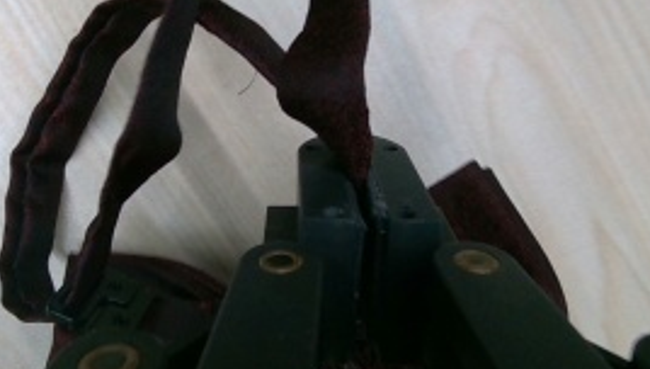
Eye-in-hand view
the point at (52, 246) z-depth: 13.8 cm.
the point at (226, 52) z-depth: 15.2 cm.
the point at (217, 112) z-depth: 15.3 cm.
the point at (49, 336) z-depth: 14.5 cm.
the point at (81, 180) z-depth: 14.4 cm.
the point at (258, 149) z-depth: 15.7 cm.
